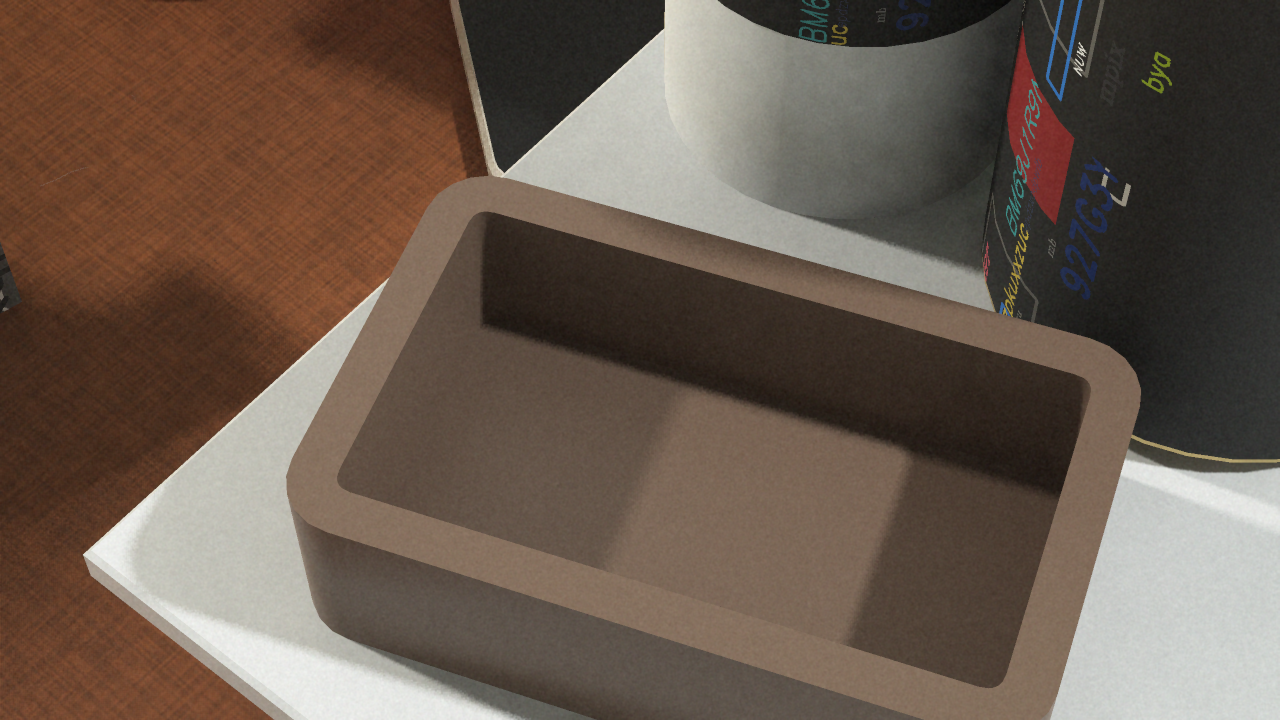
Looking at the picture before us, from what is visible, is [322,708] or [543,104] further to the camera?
[543,104]

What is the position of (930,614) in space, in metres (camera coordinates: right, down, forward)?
(0.041, 0.036, 0.328)

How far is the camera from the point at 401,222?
2.000ft

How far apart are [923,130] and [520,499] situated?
8.6cm

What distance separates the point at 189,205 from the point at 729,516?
1.024 feet

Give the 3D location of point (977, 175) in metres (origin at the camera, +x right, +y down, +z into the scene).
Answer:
(0.055, -0.030, 0.380)

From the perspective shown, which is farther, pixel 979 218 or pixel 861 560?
pixel 979 218

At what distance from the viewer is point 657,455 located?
0.345 meters

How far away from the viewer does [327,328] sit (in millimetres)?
589

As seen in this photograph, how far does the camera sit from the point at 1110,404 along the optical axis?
318mm

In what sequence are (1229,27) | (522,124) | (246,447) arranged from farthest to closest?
1. (522,124)
2. (246,447)
3. (1229,27)

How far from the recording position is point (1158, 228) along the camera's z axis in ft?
1.012

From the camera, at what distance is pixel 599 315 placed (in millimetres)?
350

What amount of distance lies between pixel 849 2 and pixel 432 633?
0.356ft

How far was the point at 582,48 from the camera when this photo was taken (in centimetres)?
63.3

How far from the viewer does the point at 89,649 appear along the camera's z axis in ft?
1.755

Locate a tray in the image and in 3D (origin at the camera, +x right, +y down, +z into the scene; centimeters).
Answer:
(704,475), at (1.0, 1.7, 34.3)
